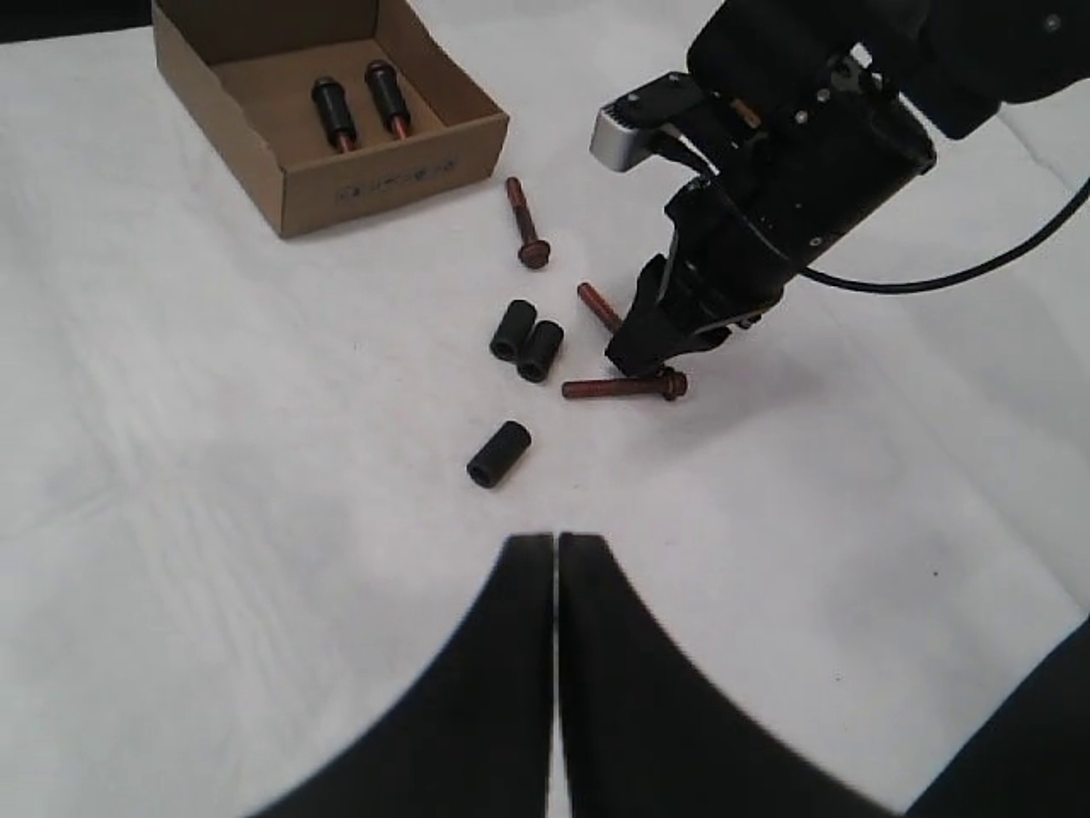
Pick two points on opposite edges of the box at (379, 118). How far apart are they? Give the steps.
Actual span: about 18.3 cm
Edges: (195, 118), (506, 118)
Span in pixels = 506 - 195 = 311 px
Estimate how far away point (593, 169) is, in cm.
60.0
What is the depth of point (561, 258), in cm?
54.1
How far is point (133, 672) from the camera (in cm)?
33.9
